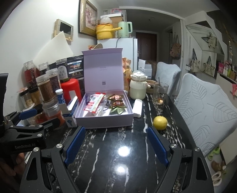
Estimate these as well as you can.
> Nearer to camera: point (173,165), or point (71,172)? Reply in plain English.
That would be point (173,165).
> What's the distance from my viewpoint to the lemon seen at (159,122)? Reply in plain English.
It's roughly 29.7 cm from the lens.
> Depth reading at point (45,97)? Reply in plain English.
27.5 cm.
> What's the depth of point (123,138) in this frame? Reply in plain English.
Roughly 30.3 cm.
